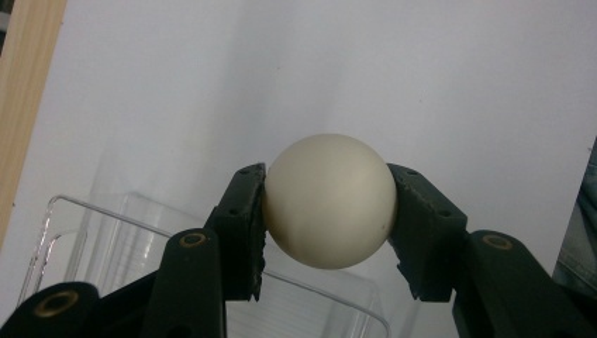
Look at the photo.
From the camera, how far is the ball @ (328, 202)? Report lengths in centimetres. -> 7 cm.
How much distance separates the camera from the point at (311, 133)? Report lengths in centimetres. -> 27 cm.
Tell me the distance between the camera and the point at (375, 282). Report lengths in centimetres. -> 25 cm.
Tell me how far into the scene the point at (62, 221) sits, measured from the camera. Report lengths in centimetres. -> 31 cm.
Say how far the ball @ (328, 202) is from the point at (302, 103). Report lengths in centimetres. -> 21 cm.
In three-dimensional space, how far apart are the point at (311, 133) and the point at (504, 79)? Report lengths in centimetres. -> 16 cm.
